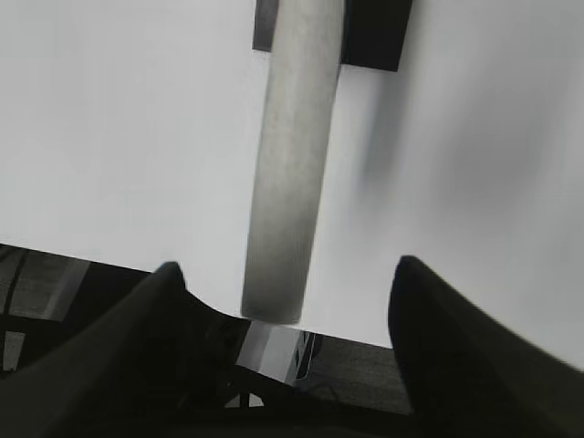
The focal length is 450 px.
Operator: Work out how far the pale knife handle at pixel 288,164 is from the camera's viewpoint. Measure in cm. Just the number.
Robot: 11.7
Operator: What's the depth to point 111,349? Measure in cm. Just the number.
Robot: 7.7
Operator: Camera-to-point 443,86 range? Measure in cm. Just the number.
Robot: 23.9
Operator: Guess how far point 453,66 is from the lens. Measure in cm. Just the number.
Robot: 23.4
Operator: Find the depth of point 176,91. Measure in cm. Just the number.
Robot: 25.9
